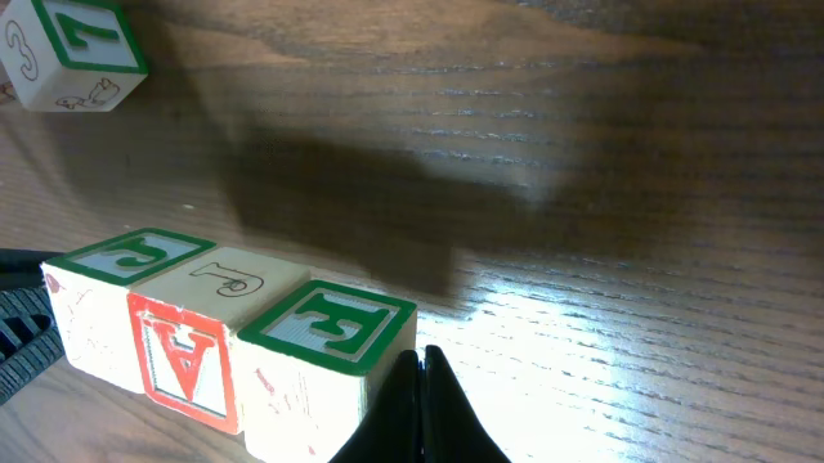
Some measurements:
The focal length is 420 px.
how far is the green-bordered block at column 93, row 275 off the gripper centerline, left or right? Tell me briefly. About 7.3 centimeters left, I think.
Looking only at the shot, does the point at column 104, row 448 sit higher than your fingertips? No.
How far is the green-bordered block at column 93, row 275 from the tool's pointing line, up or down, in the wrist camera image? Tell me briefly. Just 2.1 centimeters up.
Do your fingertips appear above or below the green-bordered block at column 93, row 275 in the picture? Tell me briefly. In the picture, the fingertips are below the green-bordered block at column 93, row 275.
